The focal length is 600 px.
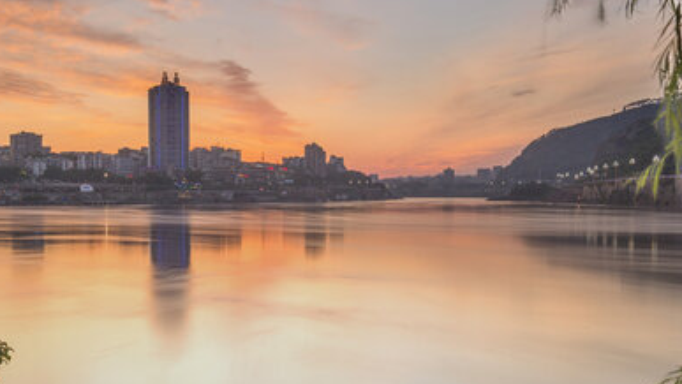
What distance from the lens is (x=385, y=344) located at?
17312 mm

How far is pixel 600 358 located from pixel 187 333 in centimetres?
1193

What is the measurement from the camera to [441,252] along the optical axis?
41.5m

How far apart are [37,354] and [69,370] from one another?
2125mm

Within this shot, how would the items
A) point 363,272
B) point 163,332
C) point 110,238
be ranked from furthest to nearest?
point 110,238
point 363,272
point 163,332

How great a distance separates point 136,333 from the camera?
18.5 metres

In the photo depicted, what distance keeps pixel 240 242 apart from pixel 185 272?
17.4 metres

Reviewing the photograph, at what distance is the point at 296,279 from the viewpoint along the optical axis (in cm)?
3001

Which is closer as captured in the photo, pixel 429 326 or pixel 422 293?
pixel 429 326

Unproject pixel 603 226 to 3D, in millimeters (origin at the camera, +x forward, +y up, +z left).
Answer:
(68489, -3984, -30358)

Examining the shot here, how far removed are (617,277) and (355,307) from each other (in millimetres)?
14591

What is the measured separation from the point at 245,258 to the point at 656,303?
24.1 m

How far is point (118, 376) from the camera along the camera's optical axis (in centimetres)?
1433

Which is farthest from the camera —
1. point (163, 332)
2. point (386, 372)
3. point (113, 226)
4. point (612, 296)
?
point (113, 226)

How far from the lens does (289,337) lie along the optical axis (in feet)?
60.4

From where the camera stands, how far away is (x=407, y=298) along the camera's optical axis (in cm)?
2437

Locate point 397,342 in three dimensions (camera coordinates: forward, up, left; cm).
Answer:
(1746, -441, -166)

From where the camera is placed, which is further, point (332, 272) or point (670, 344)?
point (332, 272)

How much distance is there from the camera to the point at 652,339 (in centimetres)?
1751

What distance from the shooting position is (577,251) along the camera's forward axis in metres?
42.2

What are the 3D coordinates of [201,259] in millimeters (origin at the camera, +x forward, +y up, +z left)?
(37136, -4186, 8541)

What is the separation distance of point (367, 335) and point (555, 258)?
23.8m

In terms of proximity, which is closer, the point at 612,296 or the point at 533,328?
the point at 533,328
